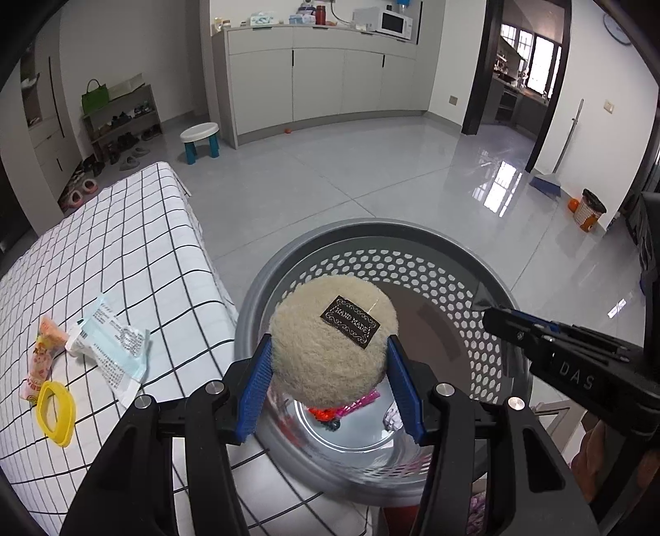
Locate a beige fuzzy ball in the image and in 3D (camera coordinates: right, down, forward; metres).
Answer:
[332, 342], at (0.001, 0.028, 0.105)

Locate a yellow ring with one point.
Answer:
(56,406)

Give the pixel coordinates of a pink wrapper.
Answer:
(41, 359)

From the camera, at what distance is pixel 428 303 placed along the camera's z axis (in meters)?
0.313

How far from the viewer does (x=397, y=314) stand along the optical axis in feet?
1.125

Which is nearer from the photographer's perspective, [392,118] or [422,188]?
[422,188]

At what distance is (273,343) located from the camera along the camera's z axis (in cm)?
10.9

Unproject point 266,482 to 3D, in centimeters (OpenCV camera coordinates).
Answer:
(-4.4, 14.2, 12.7)

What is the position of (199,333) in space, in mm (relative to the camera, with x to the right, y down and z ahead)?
(-115, 50, 196)

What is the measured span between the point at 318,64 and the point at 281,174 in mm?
923

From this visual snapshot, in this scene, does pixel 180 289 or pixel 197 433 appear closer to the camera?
pixel 197 433

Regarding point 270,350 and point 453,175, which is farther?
point 453,175

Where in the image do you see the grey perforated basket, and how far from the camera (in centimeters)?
[413, 264], 29.2 centimeters

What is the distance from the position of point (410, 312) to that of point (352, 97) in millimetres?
1954

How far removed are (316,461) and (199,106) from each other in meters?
3.214

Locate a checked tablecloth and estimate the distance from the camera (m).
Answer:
(124, 264), 0.242 m

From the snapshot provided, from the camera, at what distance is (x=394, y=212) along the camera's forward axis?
1043 mm

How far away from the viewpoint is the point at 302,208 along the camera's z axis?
1.032 metres

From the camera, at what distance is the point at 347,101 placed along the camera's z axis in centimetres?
163.9

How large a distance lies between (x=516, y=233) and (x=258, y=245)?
48.68 inches

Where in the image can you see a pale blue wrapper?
[111,342]

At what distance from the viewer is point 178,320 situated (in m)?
0.202

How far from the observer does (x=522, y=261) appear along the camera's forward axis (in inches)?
35.70
